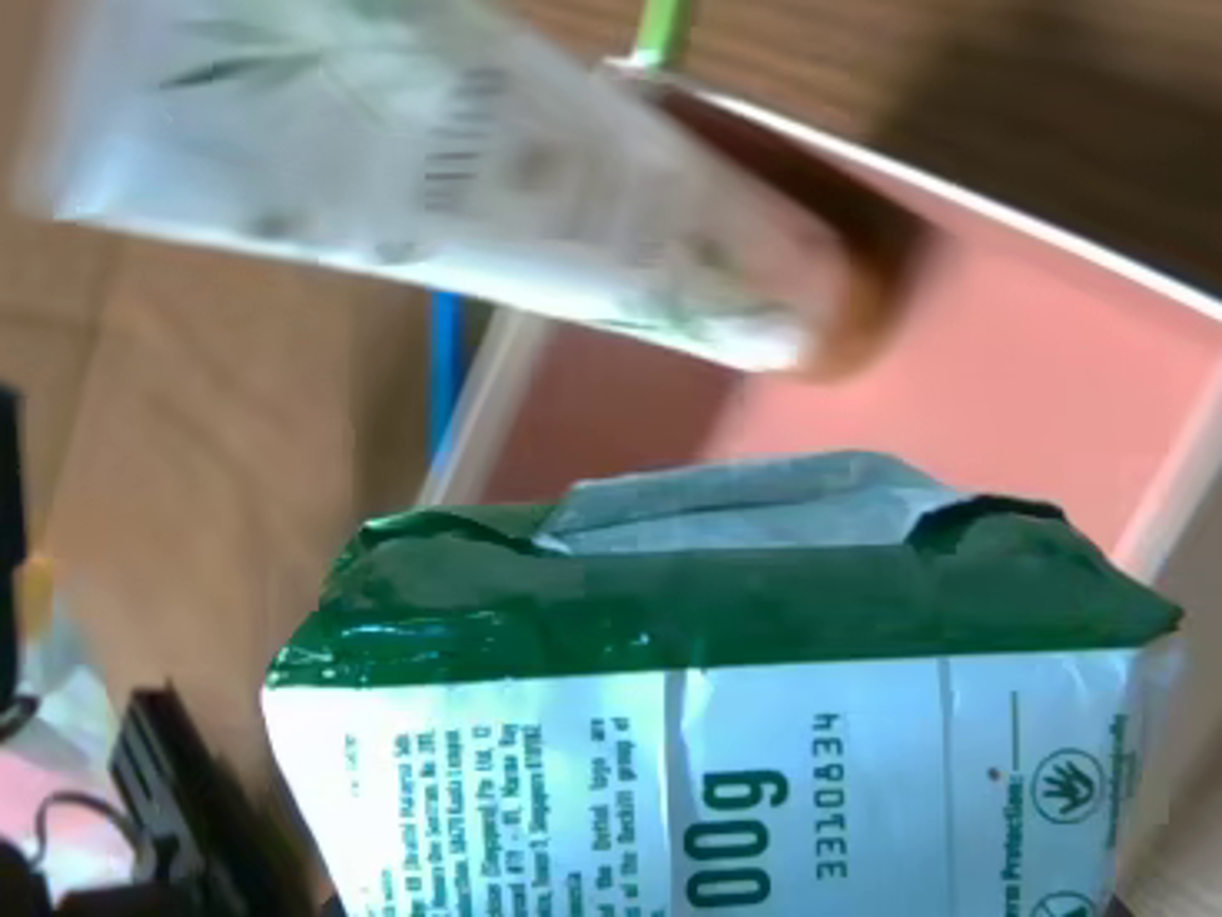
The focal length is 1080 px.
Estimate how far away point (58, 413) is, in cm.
92.3
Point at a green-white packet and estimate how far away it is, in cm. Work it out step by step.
Location: (712, 715)
Edges: (290, 785), (1134, 785)
Apparent span = 1134 - 290 = 844 px
Actual span ≈ 5.2 cm
Depth = focal length * actual span / apparent span = 1080 * 5.2 / 844 = 6.7 cm
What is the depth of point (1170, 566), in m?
0.17
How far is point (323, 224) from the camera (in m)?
0.21
